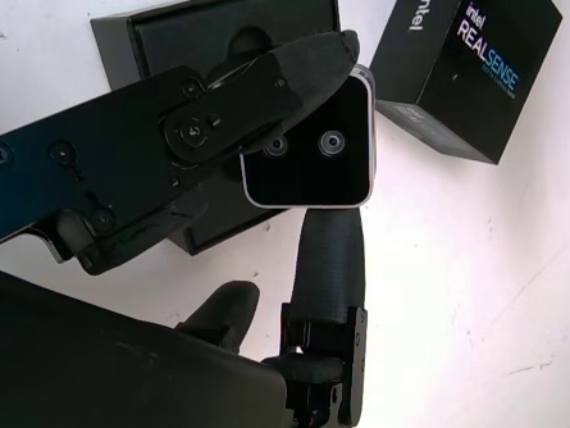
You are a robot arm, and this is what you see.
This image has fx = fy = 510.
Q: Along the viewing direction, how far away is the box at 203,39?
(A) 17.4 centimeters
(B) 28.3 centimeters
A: A
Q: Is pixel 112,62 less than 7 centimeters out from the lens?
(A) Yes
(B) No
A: B
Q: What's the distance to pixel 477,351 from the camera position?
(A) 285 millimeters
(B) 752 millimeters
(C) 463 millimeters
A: C
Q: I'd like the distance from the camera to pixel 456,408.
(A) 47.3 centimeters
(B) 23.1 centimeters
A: A
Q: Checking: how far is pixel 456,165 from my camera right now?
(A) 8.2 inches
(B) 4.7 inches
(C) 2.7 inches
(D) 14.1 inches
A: D
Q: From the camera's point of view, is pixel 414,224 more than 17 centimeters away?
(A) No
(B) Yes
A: B
